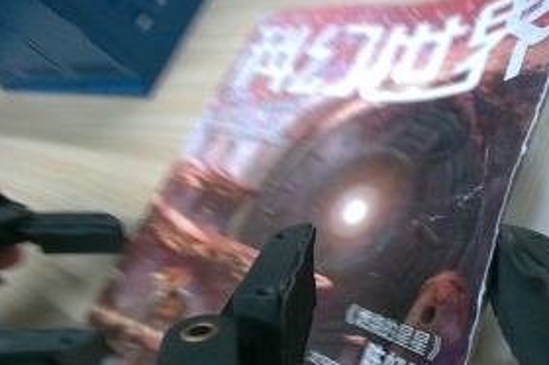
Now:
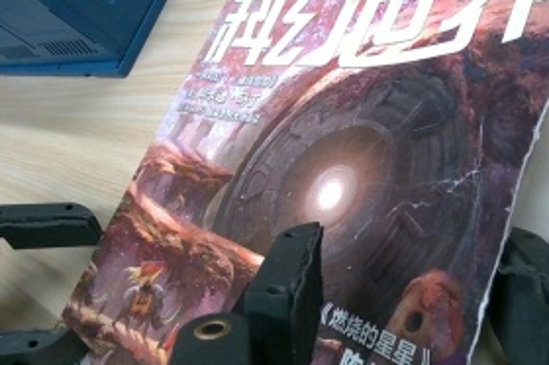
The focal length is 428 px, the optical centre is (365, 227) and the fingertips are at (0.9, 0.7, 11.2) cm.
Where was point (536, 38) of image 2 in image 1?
[529, 74]
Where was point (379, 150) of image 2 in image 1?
[401, 174]
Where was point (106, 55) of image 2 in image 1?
[130, 76]
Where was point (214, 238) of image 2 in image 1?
[241, 247]
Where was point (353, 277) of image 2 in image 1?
[377, 282]
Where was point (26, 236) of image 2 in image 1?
[59, 242]
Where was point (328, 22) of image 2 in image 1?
[349, 59]
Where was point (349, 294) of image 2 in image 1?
[372, 296]
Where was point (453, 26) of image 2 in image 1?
[466, 70]
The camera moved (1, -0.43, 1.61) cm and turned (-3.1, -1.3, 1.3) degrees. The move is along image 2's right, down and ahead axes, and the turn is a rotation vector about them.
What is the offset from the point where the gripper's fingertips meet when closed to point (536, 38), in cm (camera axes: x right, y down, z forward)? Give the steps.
In image 1: (529, 74)
Lens distortion: small
Without the rotation = (529, 74) rotated by (3.1, 1.3, -1.3) degrees = (540, 42)
Disparity in x = 540 − 536 = 4 px, too small to triangulate
Depth ≈ 10.6 cm
Right of the camera = (x − centre x) × depth ÷ focal length = (536 − 365) × 10.6 ÷ 428 = 4.2 cm
Down from the camera = (y − centre y) × depth ÷ focal length = (38 − 227) × 10.6 ÷ 428 = -4.7 cm
From the fingertips = (right, down, depth) − fingertips = (4.2, -4.7, 10.6) − (0.9, 0.7, 11.2) = (3.3, -5.4, -0.6) cm
If I closed now, would that point be between the fingertips? no
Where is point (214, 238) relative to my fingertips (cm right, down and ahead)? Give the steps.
In image 1: (241, 247)
Lens distortion: small
Without the rotation = (241, 247) rotated by (3.1, 1.3, -1.3) degrees = (252, 226)
Disparity in x = 252 − 214 = 38 px
Pixels from centre = 252 − 365 = -113 px
Depth = (focal length × move right − pixels from centre × move ahead) ÷ disparity = (428 × 1 − (-113) × 1.61) ÷ 38 = (428 − (-181.93)) ÷ 38 = 609.93 ÷ 38 = 16.1 cm
Right of the camera = (x − centre x) × depth ÷ focal length = (214 − 365) × 16.1 ÷ 428 = -5.7 cm
Down from the camera = (y − centre y) × depth ÷ focal length = (238 − 227) × 16.1 ÷ 428 = 0.4 cm
From the fingertips = (right, down, depth) − fingertips = (-5.7, 0.4, 16.1) − (0.9, 0.7, 11.2) = (-6.6, -0.3, 4.9) cm
If I closed now, would that point be between the fingertips? no
